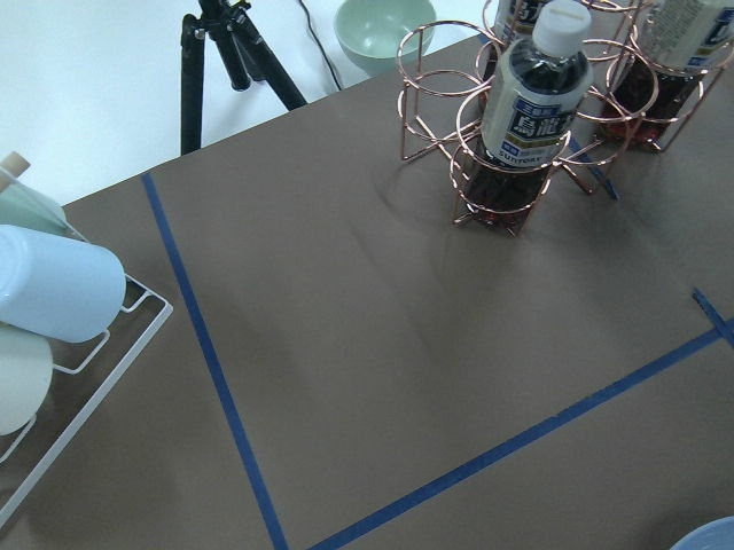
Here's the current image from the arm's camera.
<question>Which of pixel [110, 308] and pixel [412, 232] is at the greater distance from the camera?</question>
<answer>pixel [412, 232]</answer>
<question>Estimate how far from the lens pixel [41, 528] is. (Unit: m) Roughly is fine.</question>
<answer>0.41</answer>
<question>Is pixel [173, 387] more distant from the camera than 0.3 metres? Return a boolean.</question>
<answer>true</answer>
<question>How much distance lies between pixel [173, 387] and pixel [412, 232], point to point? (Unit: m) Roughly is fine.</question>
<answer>0.25</answer>
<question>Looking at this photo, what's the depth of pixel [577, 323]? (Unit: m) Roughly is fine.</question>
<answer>0.45</answer>
